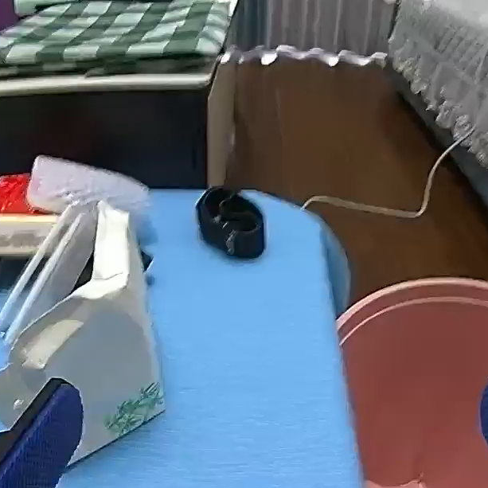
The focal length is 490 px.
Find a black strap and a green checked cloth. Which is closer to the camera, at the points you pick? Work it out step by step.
Black strap: pixel (230, 224), depth ≈ 34.1 cm
Green checked cloth: pixel (80, 29), depth ≈ 47.6 cm
Compare the depths: 34.1 < 47.6
Answer: black strap
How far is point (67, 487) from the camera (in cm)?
19.5
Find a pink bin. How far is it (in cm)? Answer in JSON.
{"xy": [424, 345], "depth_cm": 40.6}
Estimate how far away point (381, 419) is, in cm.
44.5
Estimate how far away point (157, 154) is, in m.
0.397
